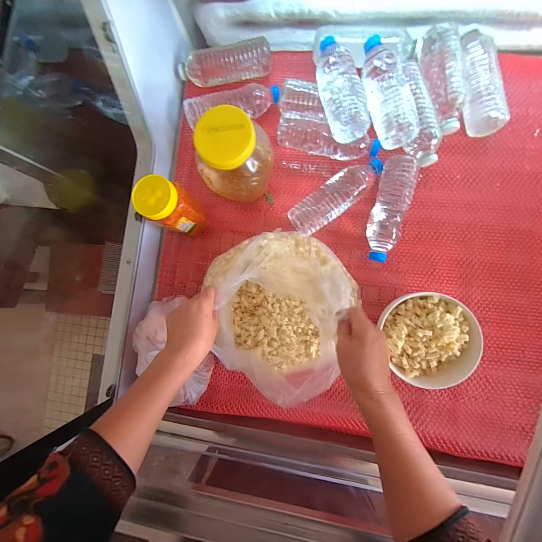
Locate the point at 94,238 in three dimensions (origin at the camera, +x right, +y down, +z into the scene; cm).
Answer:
(-64.4, -11.8, 89.7)

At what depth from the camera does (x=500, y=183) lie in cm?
48.8

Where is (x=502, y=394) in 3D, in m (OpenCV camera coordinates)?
(0.435, 0.231, 0.460)

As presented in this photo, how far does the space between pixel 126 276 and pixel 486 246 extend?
0.72 meters

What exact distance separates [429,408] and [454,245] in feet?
1.06

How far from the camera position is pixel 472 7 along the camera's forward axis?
448 mm

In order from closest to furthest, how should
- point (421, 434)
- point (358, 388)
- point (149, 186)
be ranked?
point (358, 388) < point (149, 186) < point (421, 434)

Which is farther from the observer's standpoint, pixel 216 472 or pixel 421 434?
pixel 216 472

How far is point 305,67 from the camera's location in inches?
21.85

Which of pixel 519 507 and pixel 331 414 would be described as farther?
pixel 331 414

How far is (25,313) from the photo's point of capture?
1392 millimetres

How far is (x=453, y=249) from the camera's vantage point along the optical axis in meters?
0.49

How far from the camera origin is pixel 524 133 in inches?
19.14

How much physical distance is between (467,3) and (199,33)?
551 mm

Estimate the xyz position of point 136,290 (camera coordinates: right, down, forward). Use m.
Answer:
(-0.281, 0.041, 0.511)

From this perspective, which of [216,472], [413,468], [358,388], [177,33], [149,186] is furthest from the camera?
[216,472]

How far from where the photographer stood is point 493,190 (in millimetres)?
489

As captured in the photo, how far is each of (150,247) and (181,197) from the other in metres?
0.17

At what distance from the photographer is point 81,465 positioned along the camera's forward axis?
0.23 m

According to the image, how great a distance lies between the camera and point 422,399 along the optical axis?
47.7 centimetres

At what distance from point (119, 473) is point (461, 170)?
28.38 inches

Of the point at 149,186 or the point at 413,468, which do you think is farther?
the point at 149,186

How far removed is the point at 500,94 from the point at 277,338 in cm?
60.4
